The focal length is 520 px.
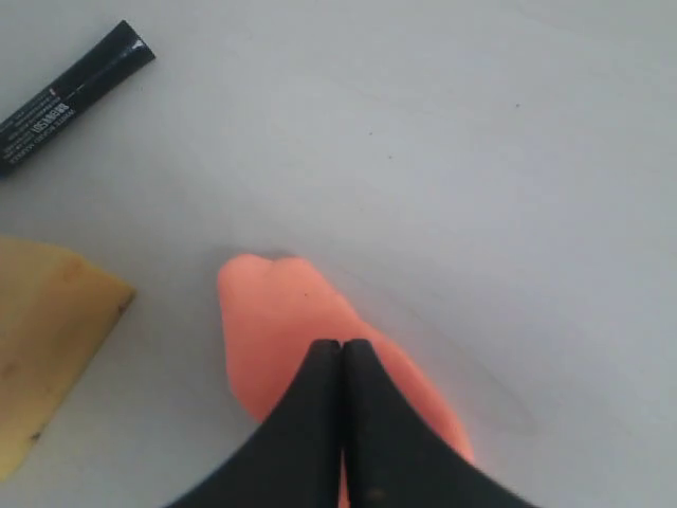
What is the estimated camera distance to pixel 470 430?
0.133m

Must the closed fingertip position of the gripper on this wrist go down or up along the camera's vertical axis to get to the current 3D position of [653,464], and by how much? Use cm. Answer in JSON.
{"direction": "down", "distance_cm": 1.9}

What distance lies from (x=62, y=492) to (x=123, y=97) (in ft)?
0.475

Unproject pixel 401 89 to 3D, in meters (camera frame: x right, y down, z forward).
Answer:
(0.023, -0.050, 0.181)

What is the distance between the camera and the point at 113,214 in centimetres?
19.1

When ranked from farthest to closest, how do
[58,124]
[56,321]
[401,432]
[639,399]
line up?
[58,124]
[56,321]
[639,399]
[401,432]

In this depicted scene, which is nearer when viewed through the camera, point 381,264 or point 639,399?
point 639,399

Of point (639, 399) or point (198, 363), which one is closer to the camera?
point (639, 399)

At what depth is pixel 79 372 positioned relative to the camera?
6.49 inches

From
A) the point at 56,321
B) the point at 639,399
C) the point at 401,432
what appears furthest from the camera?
the point at 56,321

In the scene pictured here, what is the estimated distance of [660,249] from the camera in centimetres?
13.8

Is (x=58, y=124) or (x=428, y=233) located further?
(x=58, y=124)

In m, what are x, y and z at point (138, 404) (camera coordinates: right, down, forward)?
(-0.060, 0.052, 0.158)

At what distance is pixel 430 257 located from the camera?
153mm

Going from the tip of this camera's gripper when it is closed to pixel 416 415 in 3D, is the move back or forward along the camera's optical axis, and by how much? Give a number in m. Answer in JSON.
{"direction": "back", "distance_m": 0.036}

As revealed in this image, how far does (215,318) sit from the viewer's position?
163 millimetres

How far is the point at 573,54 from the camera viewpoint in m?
0.168

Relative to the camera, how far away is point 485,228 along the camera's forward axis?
153 millimetres

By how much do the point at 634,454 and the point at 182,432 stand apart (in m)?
0.117

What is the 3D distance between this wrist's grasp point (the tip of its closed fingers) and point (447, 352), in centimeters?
3.6

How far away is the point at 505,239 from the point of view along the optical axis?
0.150 metres

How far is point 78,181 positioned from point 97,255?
3.6 cm

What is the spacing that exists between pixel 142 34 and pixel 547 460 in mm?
220

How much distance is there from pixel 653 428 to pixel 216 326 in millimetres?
119

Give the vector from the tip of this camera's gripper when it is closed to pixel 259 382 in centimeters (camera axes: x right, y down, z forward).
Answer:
(-2.2, 0.6, 1.9)

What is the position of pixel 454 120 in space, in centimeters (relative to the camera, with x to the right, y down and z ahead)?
(3.8, -3.7, 17.0)

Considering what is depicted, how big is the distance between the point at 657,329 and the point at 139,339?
14.8 centimetres
